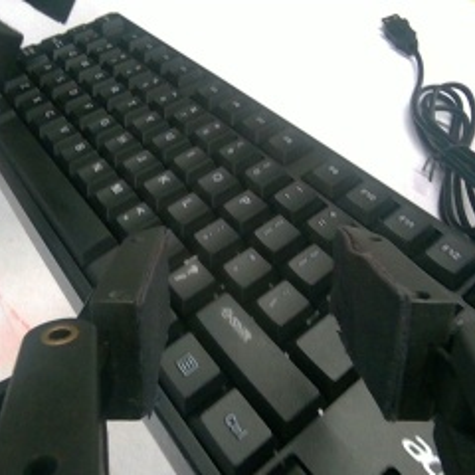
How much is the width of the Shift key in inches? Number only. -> 0.6
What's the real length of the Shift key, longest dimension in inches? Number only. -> 1.8
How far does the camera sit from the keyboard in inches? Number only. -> 8.2
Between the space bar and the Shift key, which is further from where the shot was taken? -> space bar
